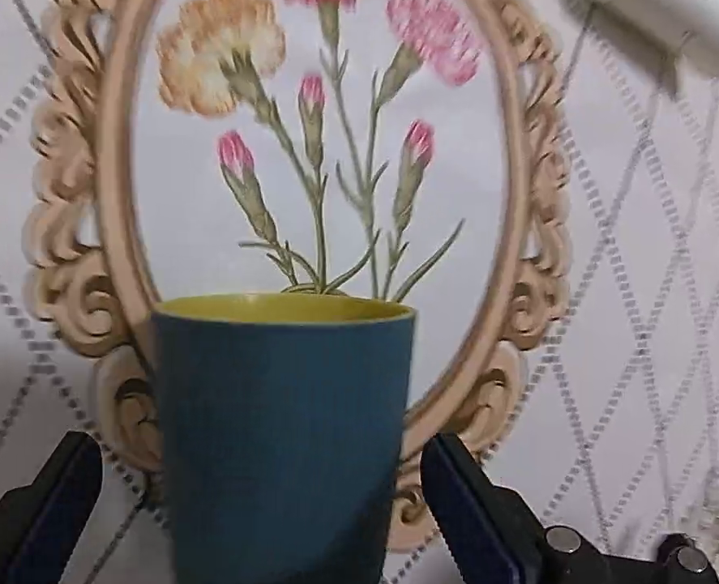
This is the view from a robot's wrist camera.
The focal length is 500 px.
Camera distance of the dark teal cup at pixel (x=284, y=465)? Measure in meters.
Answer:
0.099
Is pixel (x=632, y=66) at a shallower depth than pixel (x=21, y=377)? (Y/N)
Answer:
N
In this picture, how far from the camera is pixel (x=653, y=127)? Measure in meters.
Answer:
0.227
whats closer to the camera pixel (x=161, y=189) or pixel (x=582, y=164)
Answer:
pixel (x=161, y=189)
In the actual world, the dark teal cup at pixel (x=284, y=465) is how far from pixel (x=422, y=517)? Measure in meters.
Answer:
0.121
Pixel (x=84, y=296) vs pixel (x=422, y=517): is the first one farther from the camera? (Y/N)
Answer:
N
